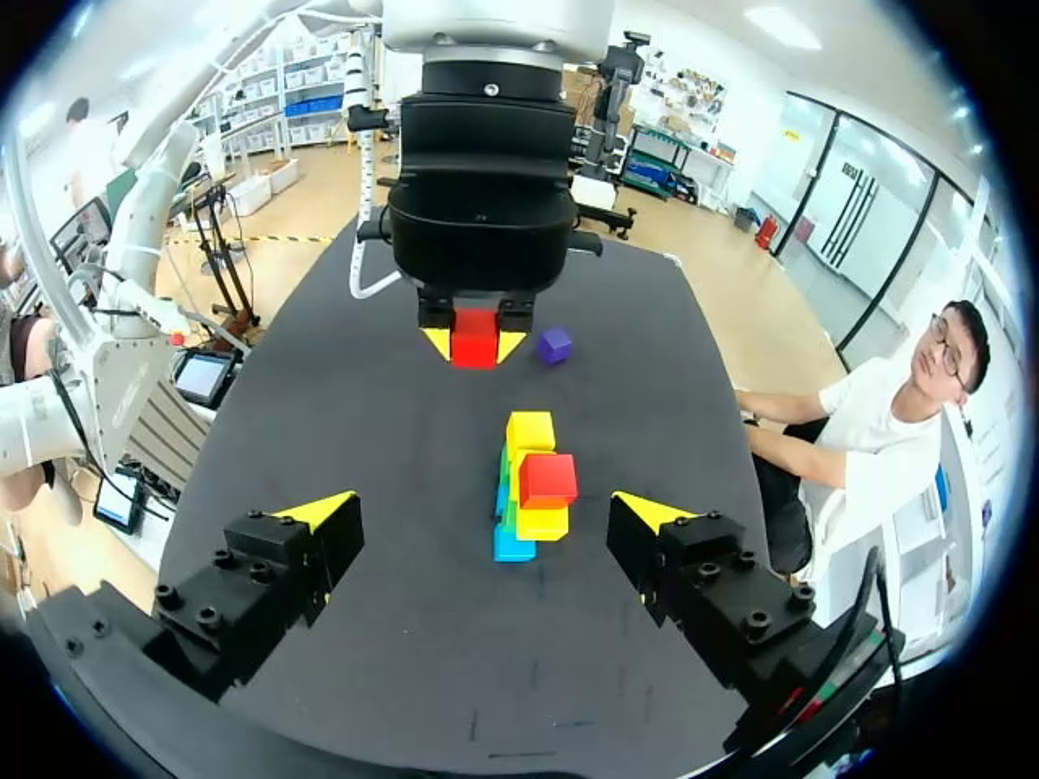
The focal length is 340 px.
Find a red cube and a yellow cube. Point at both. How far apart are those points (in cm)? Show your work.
Red cube: at (546, 474), depth ~ 20.4 cm
Yellow cube: at (536, 523), depth ~ 21.5 cm
Gap in the image plane ~ 3.8 cm
Depth gap = 21.5 - 20.4 = 1.1 cm
Total distance = sqrt(gap in the image plane**2 + depth gap**2) = sqrt(3.8**2 + 1.1**2) = 4.0 cm
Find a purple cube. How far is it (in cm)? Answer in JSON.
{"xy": [554, 344], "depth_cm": 39.6}
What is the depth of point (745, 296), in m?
2.058
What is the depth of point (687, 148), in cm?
266.1
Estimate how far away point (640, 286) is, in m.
0.546
